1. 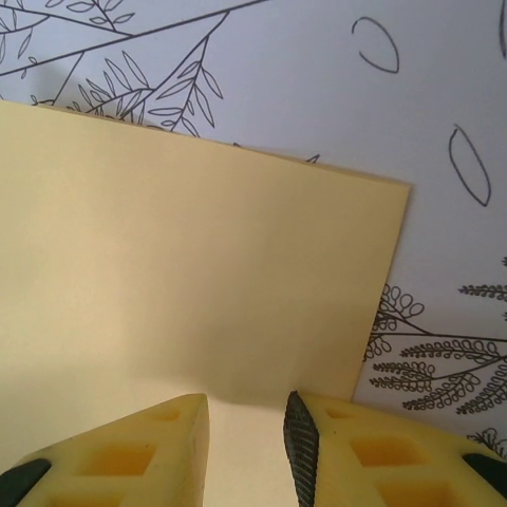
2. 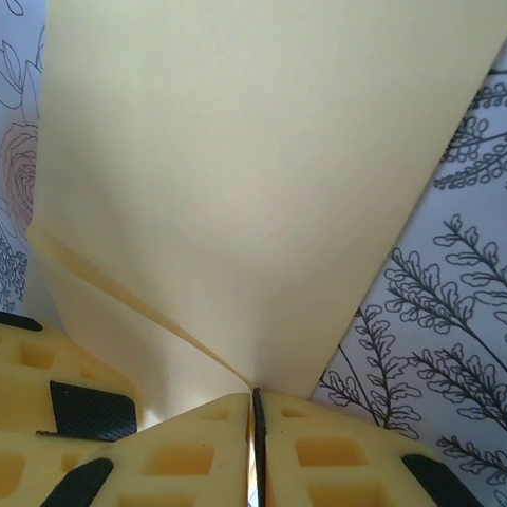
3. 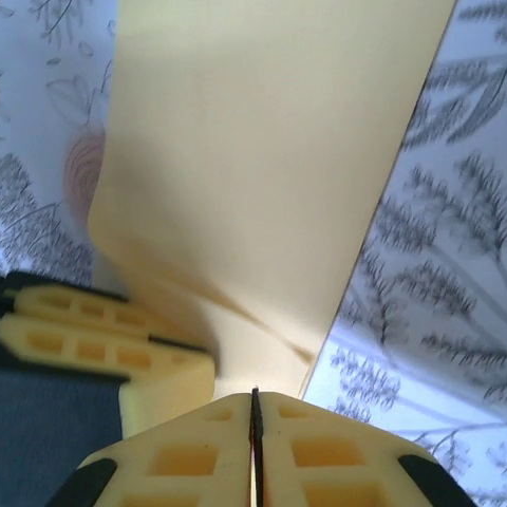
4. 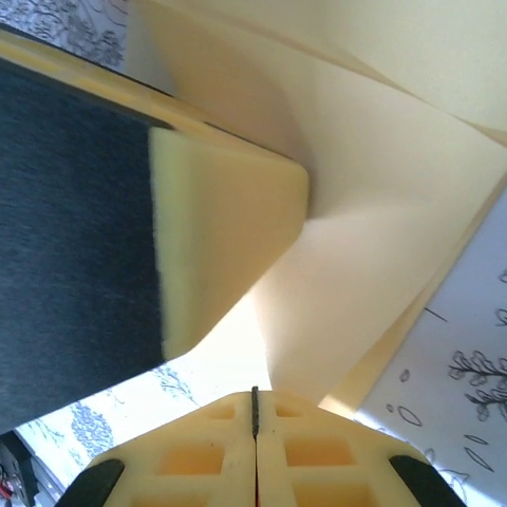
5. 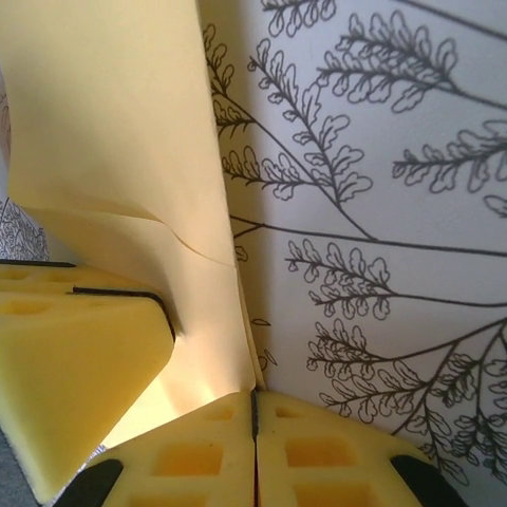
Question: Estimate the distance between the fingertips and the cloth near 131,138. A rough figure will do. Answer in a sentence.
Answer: From the end effector fingertips to the cloth near 131,138 it is 7 centimetres.

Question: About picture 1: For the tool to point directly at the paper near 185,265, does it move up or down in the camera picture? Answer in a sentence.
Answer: To be aimed dead at the paper near 185,265, I should move in my camera view up.

